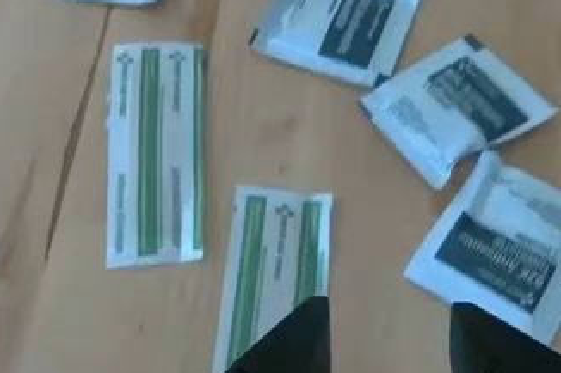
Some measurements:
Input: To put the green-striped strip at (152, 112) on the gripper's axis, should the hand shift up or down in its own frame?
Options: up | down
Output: up
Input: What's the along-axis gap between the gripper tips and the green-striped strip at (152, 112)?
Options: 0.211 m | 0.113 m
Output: 0.113 m
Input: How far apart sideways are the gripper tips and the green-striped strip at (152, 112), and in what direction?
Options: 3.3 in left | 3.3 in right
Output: 3.3 in left
